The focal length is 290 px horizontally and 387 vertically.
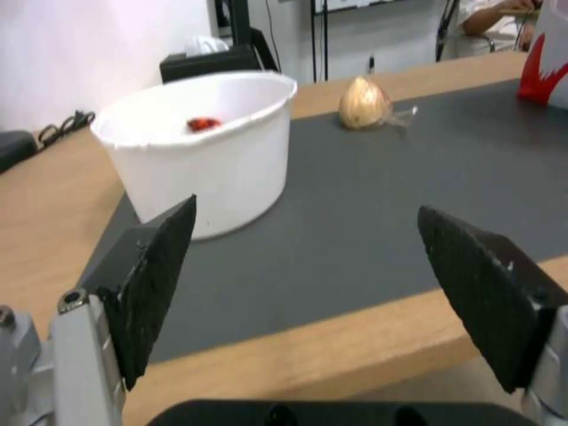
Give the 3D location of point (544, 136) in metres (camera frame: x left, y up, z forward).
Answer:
(-0.371, 0.083, 0.408)

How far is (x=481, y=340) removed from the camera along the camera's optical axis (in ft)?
0.288

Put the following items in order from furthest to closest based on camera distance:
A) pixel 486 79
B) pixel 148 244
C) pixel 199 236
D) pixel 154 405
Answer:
pixel 486 79 > pixel 199 236 > pixel 154 405 > pixel 148 244

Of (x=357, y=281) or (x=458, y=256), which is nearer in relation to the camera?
(x=458, y=256)

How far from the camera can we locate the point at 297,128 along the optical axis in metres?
0.520

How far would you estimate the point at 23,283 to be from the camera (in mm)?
282

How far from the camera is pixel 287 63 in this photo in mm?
2949

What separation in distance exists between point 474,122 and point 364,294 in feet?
1.233

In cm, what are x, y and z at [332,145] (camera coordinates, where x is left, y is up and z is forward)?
(-7.5, 7.9, 44.8)

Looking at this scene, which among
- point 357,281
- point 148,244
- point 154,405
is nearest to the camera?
point 148,244

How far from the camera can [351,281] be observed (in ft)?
0.800

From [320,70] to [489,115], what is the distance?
272.1 cm

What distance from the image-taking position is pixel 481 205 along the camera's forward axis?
1.001ft

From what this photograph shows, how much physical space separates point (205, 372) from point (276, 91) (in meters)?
0.269

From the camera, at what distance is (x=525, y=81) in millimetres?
509

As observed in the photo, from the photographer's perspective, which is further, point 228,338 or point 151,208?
point 151,208

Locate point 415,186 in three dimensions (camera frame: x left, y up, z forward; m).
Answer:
(-0.157, 0.025, 0.343)

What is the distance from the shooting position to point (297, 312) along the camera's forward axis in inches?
8.92

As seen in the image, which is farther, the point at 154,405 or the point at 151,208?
the point at 151,208

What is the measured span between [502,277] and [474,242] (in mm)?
12

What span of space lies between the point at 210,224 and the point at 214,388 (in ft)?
0.425

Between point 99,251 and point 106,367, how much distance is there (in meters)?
0.283

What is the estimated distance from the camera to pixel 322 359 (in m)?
0.197
